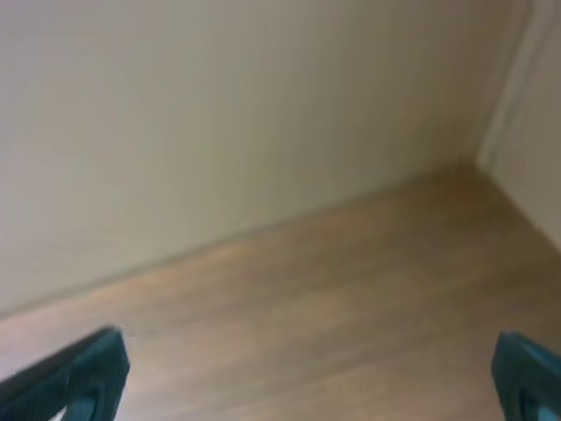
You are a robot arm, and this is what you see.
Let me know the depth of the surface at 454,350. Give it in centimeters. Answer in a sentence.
The surface at 454,350 sits 45.8 centimeters from the camera.
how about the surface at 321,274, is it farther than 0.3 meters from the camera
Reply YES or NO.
YES.
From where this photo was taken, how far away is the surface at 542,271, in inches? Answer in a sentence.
Seen from the camera, the surface at 542,271 lies at a depth of 19.8 inches.
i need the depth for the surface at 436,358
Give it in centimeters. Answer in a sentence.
The range from the camera to the surface at 436,358 is 45.6 centimeters.
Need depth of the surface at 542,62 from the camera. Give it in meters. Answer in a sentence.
The depth of the surface at 542,62 is 0.459 meters.
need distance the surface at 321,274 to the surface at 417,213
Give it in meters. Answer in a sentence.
The surface at 321,274 and the surface at 417,213 are 0.188 meters apart.
